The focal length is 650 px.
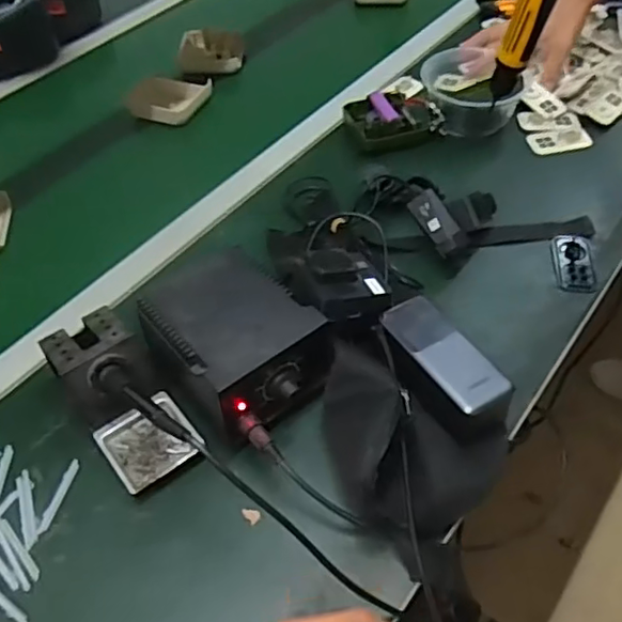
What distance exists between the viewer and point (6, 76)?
41.38 inches

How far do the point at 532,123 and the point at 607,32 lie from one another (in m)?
0.29

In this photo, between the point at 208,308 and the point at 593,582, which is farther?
the point at 593,582

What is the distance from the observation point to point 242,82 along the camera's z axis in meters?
0.99

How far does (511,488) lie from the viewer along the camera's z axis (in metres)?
1.26

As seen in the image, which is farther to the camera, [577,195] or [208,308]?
[577,195]

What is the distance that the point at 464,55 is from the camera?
95.8 centimetres

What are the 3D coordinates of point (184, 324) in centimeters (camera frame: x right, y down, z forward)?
(-10.5, 1.1, 54.2)

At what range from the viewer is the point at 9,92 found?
106.5 centimetres

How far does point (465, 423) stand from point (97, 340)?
319 mm

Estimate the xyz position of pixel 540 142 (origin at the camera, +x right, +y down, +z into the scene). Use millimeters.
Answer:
(297, -218, 846)

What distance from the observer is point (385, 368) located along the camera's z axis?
0.54m

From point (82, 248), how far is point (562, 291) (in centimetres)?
57.0

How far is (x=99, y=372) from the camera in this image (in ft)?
1.78

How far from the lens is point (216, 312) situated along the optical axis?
21.76 inches

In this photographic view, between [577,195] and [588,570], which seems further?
[588,570]

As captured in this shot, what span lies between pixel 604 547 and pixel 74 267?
1080mm

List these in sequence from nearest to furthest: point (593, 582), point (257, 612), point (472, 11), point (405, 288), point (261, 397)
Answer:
point (257, 612) < point (261, 397) < point (405, 288) < point (472, 11) < point (593, 582)

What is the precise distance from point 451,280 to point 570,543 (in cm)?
80.1

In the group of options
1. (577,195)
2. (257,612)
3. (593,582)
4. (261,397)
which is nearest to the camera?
(257,612)

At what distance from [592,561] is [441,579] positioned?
2.891ft

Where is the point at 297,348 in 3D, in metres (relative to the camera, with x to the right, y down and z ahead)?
(-0.011, 0.032, 0.549)

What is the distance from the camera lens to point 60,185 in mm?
840
